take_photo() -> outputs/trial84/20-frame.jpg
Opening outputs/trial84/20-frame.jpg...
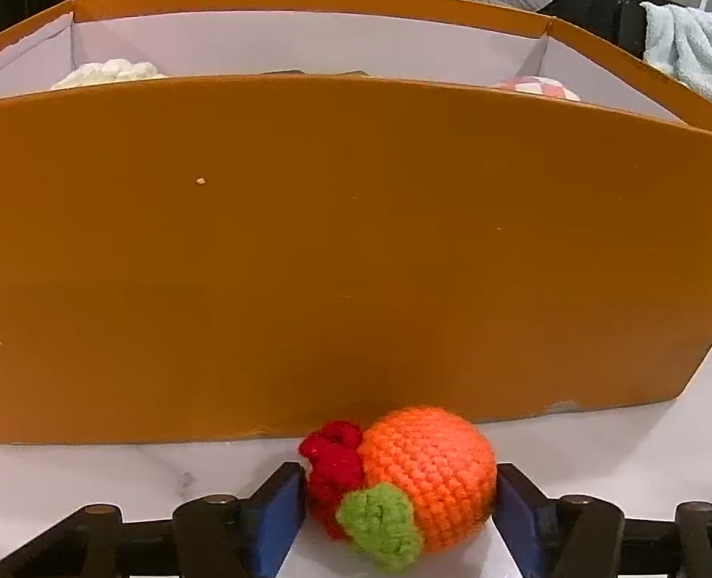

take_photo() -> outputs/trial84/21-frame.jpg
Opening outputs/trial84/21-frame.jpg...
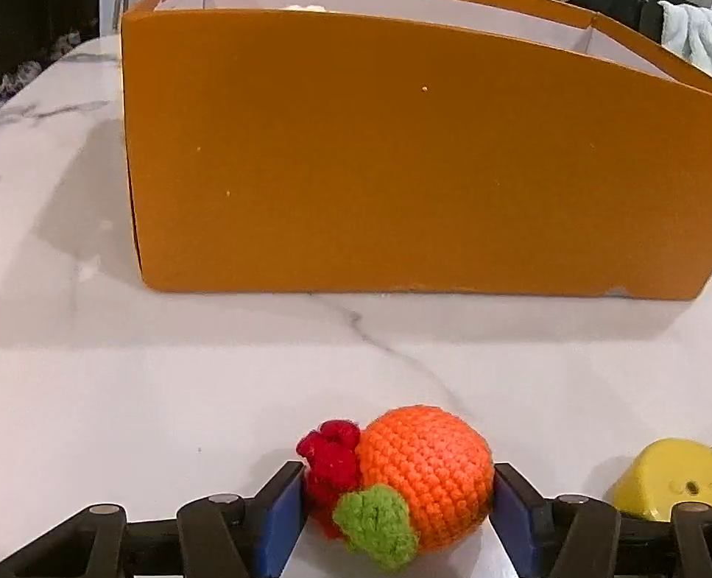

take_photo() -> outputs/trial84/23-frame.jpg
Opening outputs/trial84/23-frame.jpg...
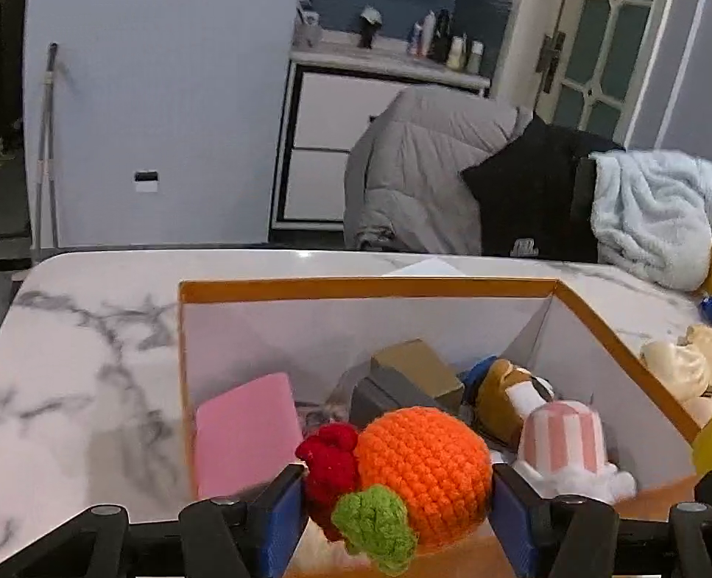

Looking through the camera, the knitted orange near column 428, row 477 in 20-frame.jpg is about 0.124m away.
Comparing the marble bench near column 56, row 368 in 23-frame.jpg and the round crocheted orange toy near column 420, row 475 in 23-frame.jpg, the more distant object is the marble bench.
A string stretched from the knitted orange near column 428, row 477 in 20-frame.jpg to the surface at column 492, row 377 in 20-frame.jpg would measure 0.059m.
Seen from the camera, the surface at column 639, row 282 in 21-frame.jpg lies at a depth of 0.256m.
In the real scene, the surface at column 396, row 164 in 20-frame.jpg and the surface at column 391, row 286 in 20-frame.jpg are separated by 0.035m, point to point.
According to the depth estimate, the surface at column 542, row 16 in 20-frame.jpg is 0.300m from the camera.
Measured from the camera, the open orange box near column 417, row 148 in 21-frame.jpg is 0.196m away.
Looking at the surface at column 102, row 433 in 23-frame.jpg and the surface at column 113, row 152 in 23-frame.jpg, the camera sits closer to the surface at column 102, row 433 in 23-frame.jpg.
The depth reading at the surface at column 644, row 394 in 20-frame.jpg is 0.198m.
